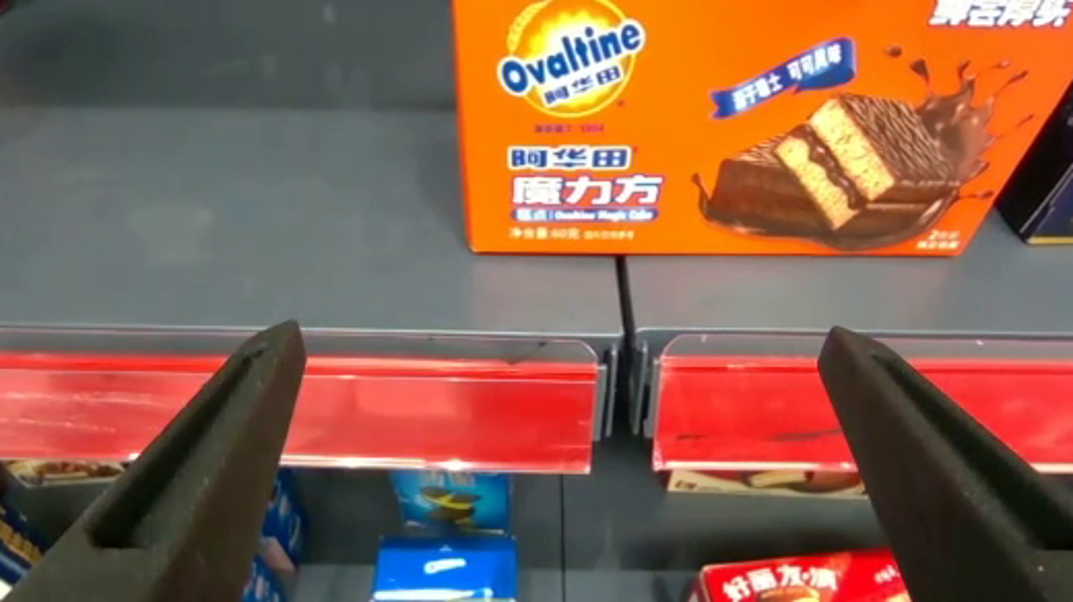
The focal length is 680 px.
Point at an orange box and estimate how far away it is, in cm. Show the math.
Location: (750, 120)
Opposite edges: (459, 125), (1043, 125)
Size in pixels = 1043 - 459 = 584 px
Actual size ≈ 17.1 cm
Distance = focal length × actual size / size in pixels = 680 × 17.1 / 584 = 19.9 cm
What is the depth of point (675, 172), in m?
0.210
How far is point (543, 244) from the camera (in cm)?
23.2
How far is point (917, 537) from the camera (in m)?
0.096
